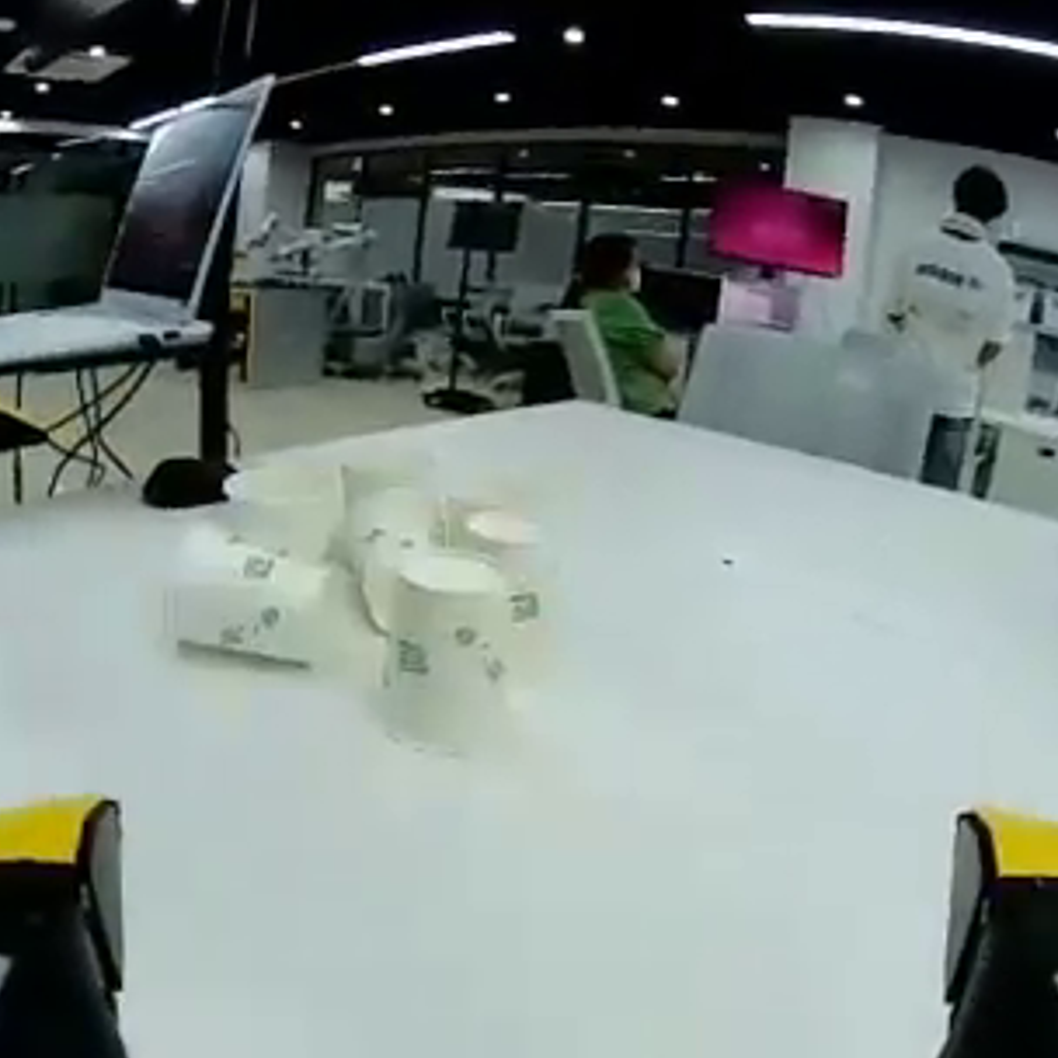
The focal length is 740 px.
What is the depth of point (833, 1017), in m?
0.191
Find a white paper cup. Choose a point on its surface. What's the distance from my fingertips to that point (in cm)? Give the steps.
Where the fingertips would meet: pixel (590, 765), depth ≈ 12.8 cm
White paper cup: pixel (447, 614), depth ≈ 33.1 cm
Forward = object depth - fingertip depth = 33.1 - 12.8 = 20.3 cm
Right of the fingertips ≈ -4.9 cm
Down from the fingertips ≈ 1.3 cm
Total distance = √(forward² + right² + down²) = √(20.3² + (-4.9)² + 1.3²) = 20.9 cm
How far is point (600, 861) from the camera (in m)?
0.277
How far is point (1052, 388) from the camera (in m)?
3.957
